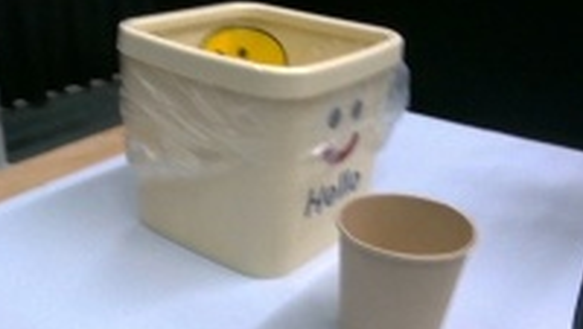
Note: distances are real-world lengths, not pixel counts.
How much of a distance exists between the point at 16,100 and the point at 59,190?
217.3 cm

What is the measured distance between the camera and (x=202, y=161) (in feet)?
1.34

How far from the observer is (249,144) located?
1.271 ft

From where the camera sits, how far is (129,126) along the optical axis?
0.45 metres

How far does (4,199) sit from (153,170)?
19.6cm

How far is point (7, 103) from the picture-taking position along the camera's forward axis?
2.44 metres

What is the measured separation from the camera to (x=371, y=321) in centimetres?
33.9

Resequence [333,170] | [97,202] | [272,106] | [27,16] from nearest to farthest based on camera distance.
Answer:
[272,106], [333,170], [97,202], [27,16]

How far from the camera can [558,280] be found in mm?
460

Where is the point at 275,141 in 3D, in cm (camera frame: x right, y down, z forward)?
(-1.1, -1.4, 38.4)

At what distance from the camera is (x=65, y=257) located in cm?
43.0

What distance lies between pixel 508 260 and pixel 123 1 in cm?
261.6

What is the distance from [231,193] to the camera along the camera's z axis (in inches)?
16.36

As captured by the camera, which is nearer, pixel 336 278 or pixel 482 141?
pixel 336 278

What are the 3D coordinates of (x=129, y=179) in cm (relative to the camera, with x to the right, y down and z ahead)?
(-14.7, 1.3, 55.6)

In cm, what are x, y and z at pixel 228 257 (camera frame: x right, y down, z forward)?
(-4.4, 6.5, 43.3)

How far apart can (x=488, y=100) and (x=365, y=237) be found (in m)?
0.81

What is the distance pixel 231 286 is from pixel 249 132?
0.351ft

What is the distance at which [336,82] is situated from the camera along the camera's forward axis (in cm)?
39.5

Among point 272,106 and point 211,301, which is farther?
point 211,301

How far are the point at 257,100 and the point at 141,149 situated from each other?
0.359 ft

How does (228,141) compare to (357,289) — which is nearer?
(357,289)

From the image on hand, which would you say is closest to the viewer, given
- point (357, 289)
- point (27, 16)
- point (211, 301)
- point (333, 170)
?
point (357, 289)
